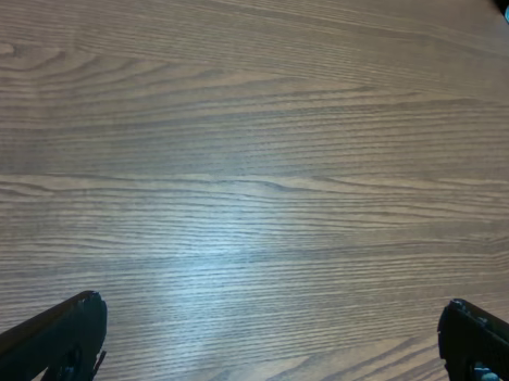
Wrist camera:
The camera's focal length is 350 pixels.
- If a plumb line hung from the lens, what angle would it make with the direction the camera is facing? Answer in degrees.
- Approximately 25°
